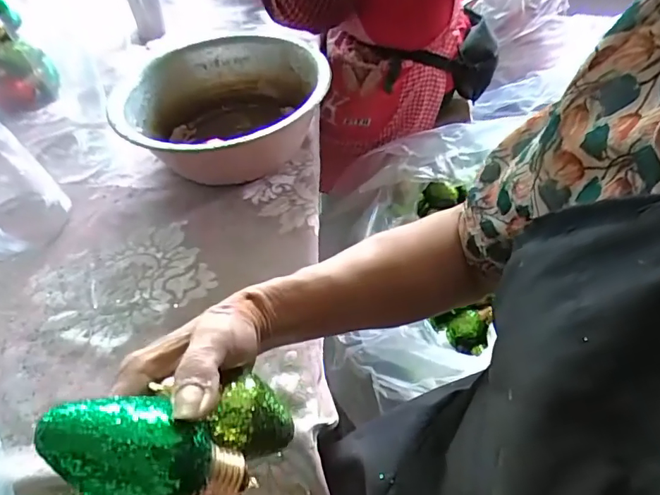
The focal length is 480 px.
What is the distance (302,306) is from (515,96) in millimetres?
1258

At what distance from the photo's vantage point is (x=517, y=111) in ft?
4.547

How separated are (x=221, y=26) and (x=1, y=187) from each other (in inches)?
26.52

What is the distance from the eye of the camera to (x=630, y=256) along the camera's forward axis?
0.177 meters

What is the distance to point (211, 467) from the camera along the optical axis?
23.6cm

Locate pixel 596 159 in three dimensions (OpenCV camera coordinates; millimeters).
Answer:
(120, -39, 211)

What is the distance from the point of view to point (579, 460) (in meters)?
0.161

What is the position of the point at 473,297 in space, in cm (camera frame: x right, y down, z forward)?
(12.0, 4.2, 39.7)

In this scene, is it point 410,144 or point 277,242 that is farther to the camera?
point 410,144

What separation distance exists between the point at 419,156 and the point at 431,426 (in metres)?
0.590

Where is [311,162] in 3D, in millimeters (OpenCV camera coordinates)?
(-26, -120, 680)

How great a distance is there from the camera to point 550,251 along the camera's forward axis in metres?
0.219

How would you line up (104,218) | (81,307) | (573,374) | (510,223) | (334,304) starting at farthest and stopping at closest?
(104,218), (81,307), (334,304), (510,223), (573,374)

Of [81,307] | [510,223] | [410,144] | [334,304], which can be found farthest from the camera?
[410,144]

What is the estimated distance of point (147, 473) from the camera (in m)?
0.210

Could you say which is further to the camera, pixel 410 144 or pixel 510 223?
pixel 410 144

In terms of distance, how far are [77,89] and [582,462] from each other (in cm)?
92.9

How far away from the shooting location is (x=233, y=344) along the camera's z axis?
266 mm

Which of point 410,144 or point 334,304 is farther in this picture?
point 410,144

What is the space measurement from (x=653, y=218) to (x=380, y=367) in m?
0.474

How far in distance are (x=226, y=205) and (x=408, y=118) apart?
478 mm

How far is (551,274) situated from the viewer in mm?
209

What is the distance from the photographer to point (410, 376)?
0.610m
